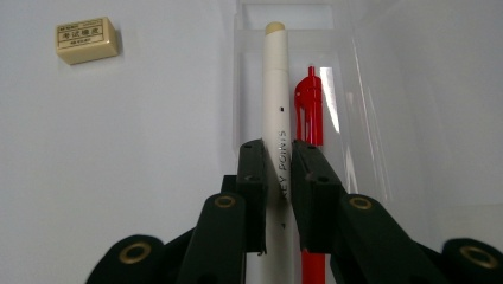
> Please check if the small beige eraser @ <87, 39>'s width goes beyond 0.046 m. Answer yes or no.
no
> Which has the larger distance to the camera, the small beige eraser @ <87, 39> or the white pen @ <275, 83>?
small beige eraser
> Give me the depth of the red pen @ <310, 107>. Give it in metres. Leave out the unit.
0.147
